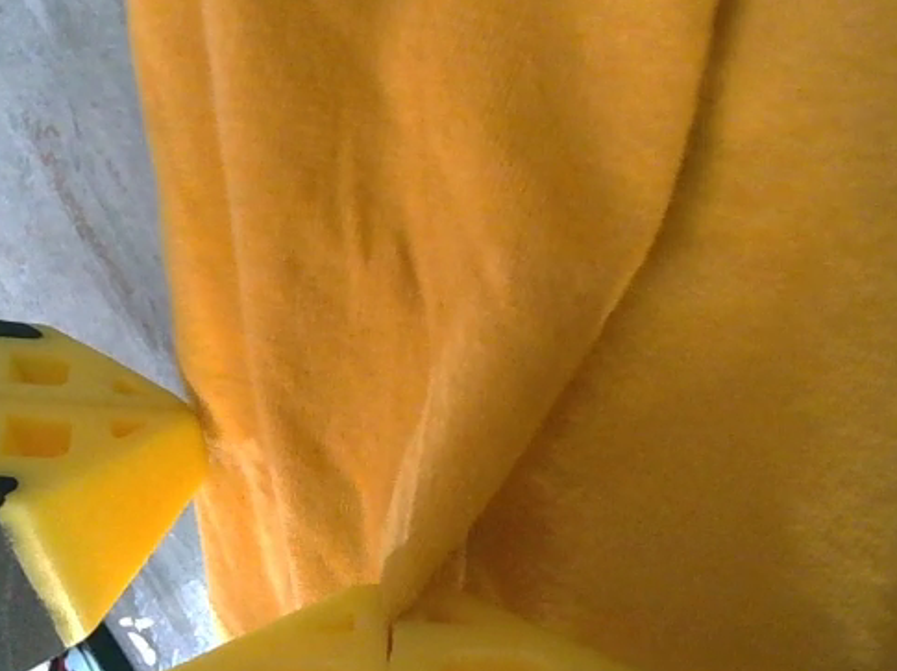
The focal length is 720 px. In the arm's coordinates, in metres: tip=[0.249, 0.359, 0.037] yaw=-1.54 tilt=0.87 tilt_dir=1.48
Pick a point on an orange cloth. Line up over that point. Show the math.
Orange cloth: at (566, 206)
Spot straight below the gripper: (462, 573)
Gap right in the image ≈ 0.014 m
Gap up in the image ≈ 0.053 m
Image right, in the arm's axes = (cos(yaw), sin(yaw)) = (cos(-1.54), sin(-1.54)) = (0.031, -1.000)
Image up, in the arm's axes = (-sin(yaw), cos(yaw)) = (1.000, 0.031)
Move = gap right × image right + gap up × image up = 0.014 × (0.031, -1.000) + 0.053 × (1.000, 0.031) = (0.053, -0.012) m
Target = tip + move = (0.249, 0.359) + (0.053, -0.012) = (0.302, 0.347) m
Distance to move = √(0.053² + (-0.012)²) = 0.054 m
Lined up before moving (within 0.02 m)? 0.054 ≥ 0.02, so no
